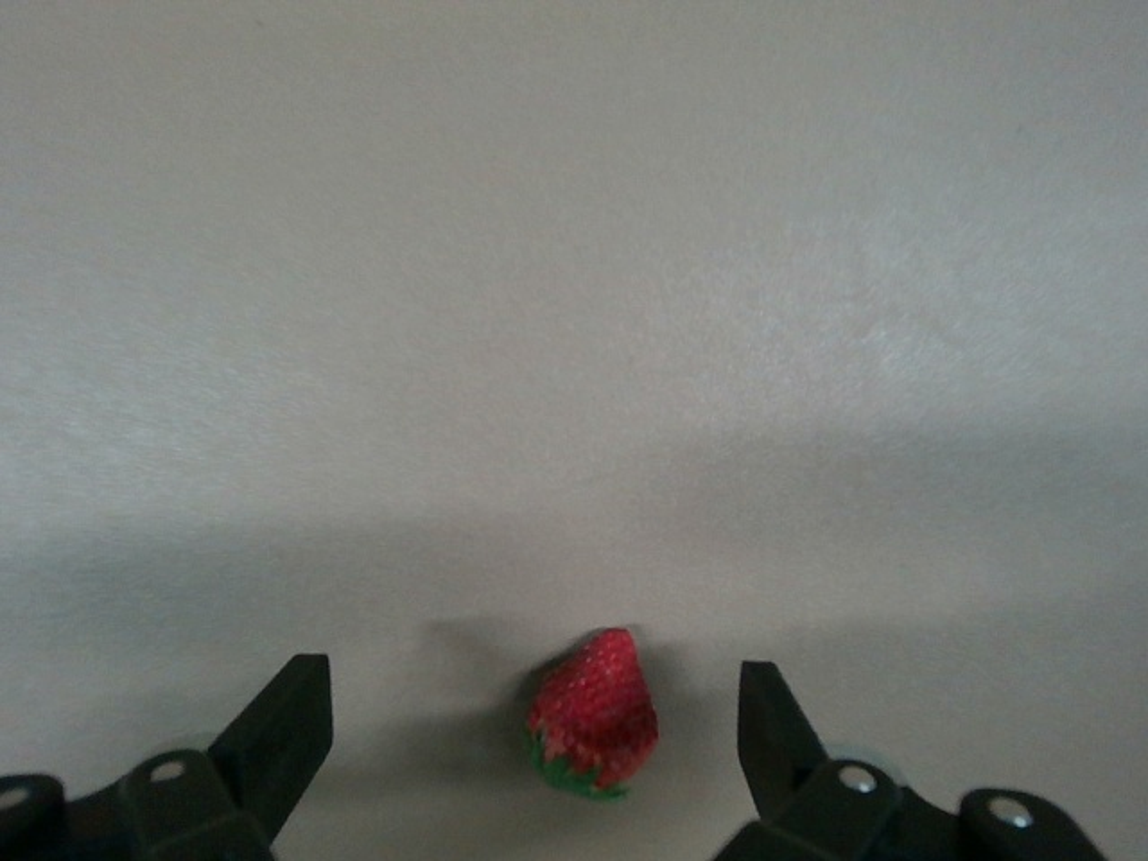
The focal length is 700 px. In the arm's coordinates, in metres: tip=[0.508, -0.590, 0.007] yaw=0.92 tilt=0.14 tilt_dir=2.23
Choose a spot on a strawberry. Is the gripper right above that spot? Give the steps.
Strawberry: at (592, 713)
Going straight down, the gripper lands at: (535, 701)
Error right in the image ≈ 0.014 m
Error up in the image ≈ 0.000 m
Image right, in the arm's axes = (cos(yaw), sin(yaw)) = (cos(0.92), sin(0.92)) = (0.606, 0.796)
Image up, in the arm's axes = (-sin(yaw), cos(yaw)) = (-0.796, 0.606)
Move = error right · image right + error up · image up = 0.014 · (0.606, 0.796) + 0.000 · (-0.796, 0.606) = (0.008, 0.011) m
New position = tip + move = (0.508, -0.590) + (0.008, 0.011) = (0.516, -0.579) m
Distance to move = √(0.008² + 0.011²) = 0.014 m
Lined up (within 0.02 m)? 0.014 < 0.02, so yes
